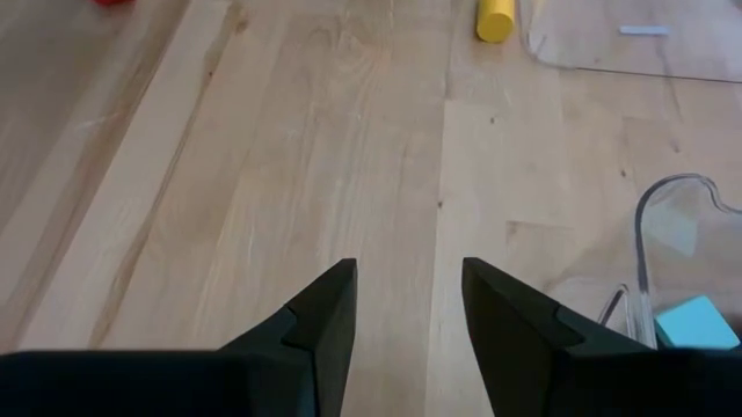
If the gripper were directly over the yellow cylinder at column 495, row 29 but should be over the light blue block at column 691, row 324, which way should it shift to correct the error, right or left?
right
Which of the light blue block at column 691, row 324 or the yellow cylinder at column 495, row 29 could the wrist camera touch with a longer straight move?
the yellow cylinder
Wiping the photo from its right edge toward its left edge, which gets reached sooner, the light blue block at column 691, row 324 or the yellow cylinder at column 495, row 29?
the light blue block
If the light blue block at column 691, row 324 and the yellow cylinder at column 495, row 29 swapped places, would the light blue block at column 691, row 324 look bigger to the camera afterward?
no
